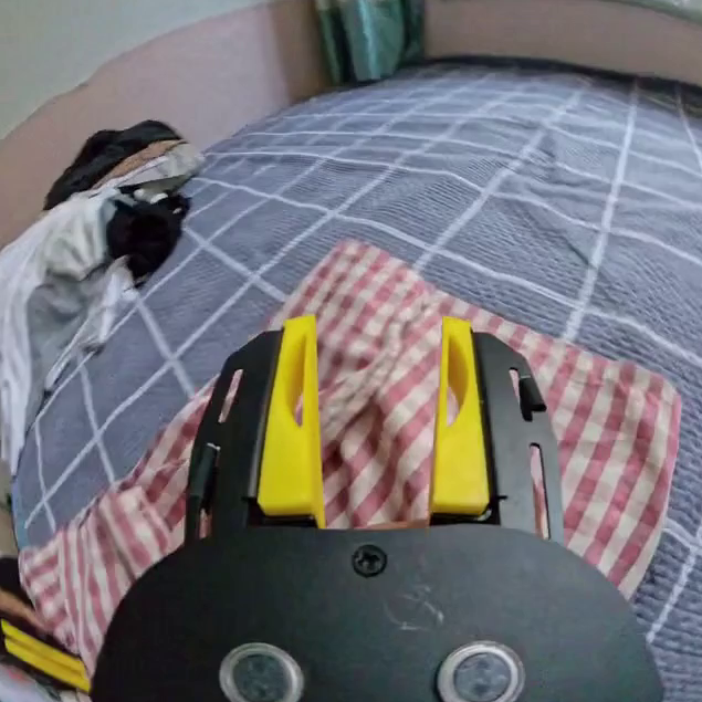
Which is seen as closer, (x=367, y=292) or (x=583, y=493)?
(x=583, y=493)

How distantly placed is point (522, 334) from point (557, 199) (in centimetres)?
23.6

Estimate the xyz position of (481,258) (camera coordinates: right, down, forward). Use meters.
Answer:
(0.139, -0.099, 0.302)

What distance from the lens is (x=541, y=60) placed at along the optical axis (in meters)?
0.673

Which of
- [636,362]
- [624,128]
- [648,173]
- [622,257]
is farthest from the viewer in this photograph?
[624,128]

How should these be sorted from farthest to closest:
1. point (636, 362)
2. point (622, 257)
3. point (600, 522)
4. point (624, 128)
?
point (624, 128) > point (622, 257) > point (636, 362) > point (600, 522)

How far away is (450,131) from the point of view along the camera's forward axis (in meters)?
0.499

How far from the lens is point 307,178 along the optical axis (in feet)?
1.698

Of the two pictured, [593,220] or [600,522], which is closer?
[600,522]

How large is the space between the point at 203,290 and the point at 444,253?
322 millimetres

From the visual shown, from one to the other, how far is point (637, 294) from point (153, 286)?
65.3 cm

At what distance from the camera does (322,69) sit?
43.82 inches

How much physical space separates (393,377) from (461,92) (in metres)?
0.911

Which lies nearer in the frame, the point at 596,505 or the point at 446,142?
the point at 596,505

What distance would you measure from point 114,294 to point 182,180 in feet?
1.703

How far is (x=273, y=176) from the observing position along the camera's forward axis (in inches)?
22.64

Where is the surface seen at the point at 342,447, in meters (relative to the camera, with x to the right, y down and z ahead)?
(-0.008, 0.075, 0.237)

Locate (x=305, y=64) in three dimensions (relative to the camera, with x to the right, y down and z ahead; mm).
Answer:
(-263, -1309, 1058)

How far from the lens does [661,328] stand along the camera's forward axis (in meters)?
0.187

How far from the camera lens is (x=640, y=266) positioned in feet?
0.738

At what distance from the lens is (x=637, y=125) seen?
373mm

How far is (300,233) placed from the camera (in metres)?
0.412

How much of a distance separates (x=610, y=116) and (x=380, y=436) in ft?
2.788
